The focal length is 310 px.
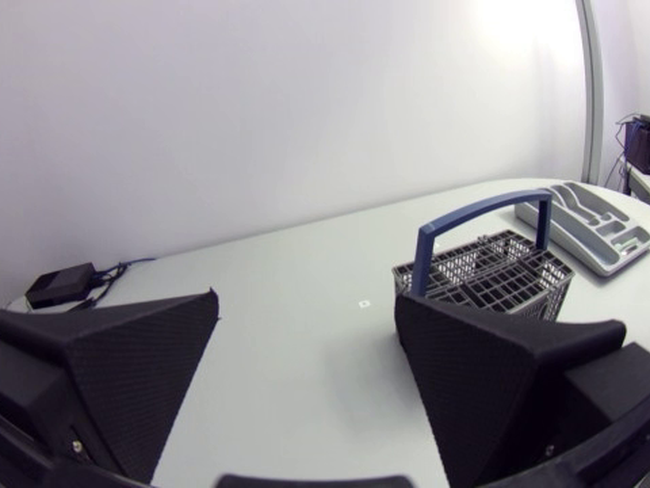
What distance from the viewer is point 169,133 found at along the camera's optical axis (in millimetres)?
662

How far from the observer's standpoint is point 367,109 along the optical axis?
759mm

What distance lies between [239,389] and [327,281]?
0.278m

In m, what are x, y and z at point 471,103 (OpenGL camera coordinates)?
(0.471, 0.433, -0.818)

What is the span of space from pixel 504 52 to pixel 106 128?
1.242 metres

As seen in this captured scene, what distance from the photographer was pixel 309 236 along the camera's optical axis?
0.780 metres

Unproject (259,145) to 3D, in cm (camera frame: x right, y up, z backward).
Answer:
(-16.6, 24.8, -73.6)

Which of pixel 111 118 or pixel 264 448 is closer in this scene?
pixel 264 448

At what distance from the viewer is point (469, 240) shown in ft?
2.100

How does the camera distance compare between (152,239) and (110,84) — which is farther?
(152,239)

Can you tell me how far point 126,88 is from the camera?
0.576m

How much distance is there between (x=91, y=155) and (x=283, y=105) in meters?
0.541

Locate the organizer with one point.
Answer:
[584,222]

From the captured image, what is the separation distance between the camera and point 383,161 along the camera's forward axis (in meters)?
0.839

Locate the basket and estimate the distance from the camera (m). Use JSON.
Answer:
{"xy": [490, 271], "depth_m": 0.348}

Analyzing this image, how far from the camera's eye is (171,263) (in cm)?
74.9

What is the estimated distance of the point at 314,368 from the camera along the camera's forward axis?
0.414 m

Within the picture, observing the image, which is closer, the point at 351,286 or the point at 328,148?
the point at 351,286

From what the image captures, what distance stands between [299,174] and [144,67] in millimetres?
505
